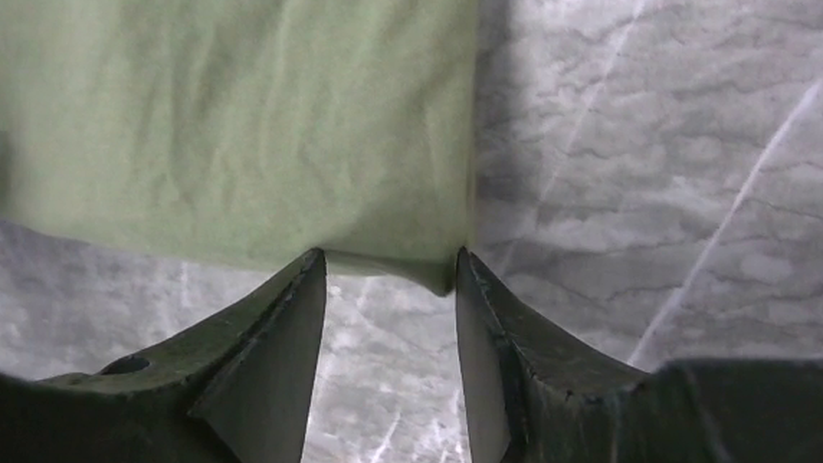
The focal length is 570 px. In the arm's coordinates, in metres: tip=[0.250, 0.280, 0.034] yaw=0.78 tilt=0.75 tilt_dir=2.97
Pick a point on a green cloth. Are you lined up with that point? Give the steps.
Green cloth: pixel (206, 55)
Spot straight below the gripper: (389, 266)
Gap right in the picture ≈ -0.050 m
Gap up in the picture ≈ 0.054 m
Picture right, in the arm's axes = (cos(yaw), sin(yaw)) = (cos(0.78), sin(0.78)) = (0.711, 0.703)
Picture up, in the arm's axes = (-sin(yaw), cos(yaw)) = (-0.703, 0.711)
Move = gap right × picture right + gap up × picture up = -0.050 × (0.711, 0.703) + 0.054 × (-0.703, 0.711) = (-0.074, 0.003) m
New position = tip + move = (0.250, 0.280) + (-0.074, 0.003) = (0.176, 0.283) m
Distance to move = √((-0.074)² + 0.003²) = 0.074 m
Lined up (within 0.02 m)? 0.074 ≥ 0.02, so no
